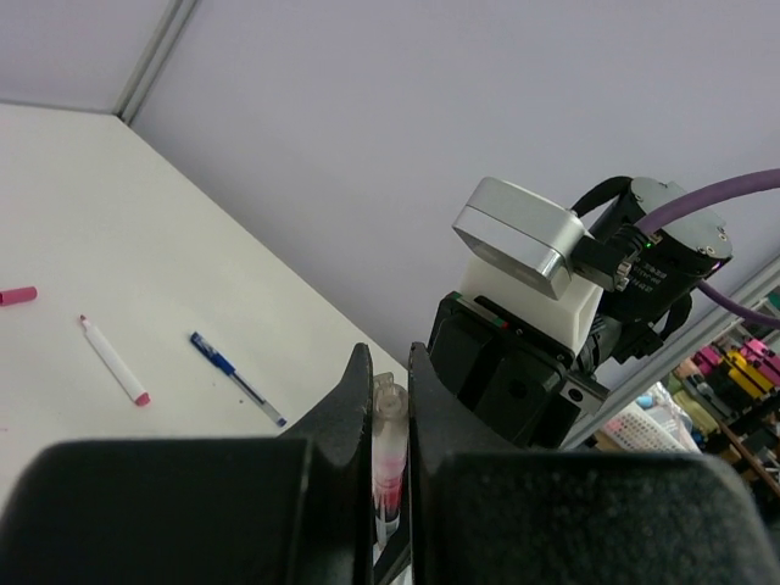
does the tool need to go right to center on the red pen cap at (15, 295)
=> no
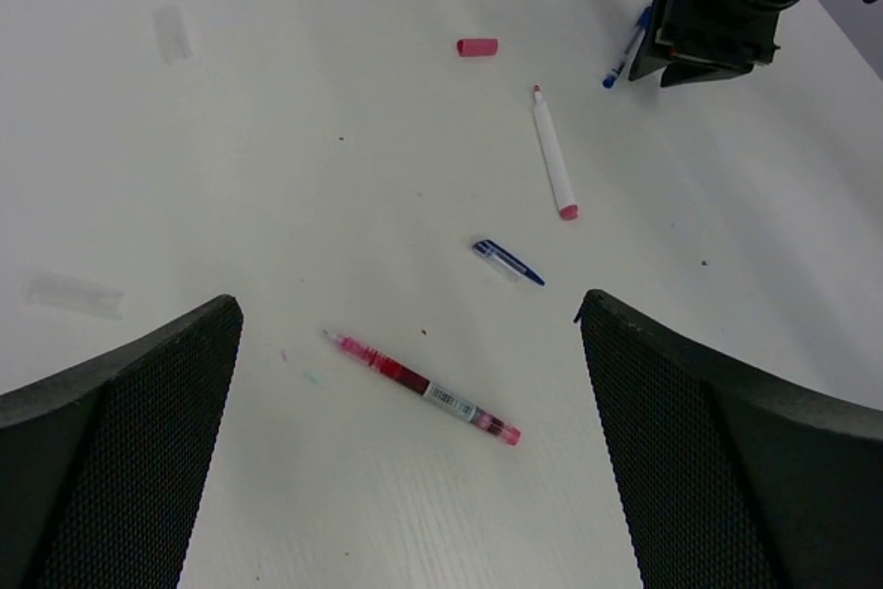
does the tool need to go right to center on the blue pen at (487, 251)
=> yes
